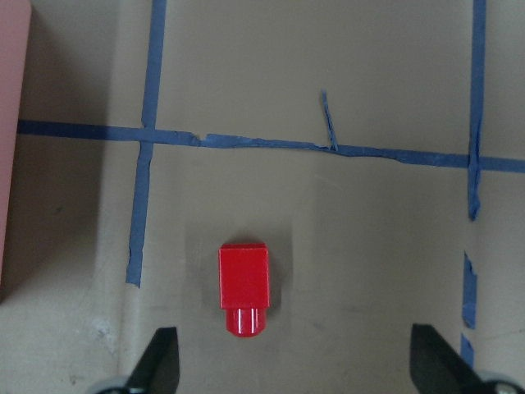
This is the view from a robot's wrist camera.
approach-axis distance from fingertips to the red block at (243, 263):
0.08 m
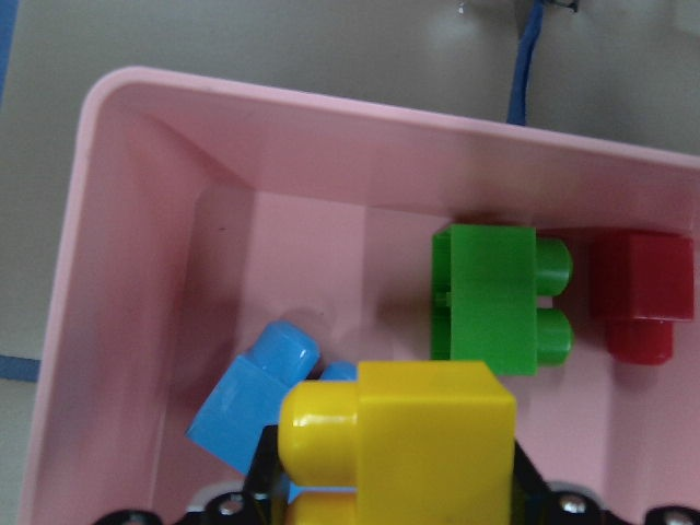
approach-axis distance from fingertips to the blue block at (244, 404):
0.04 m
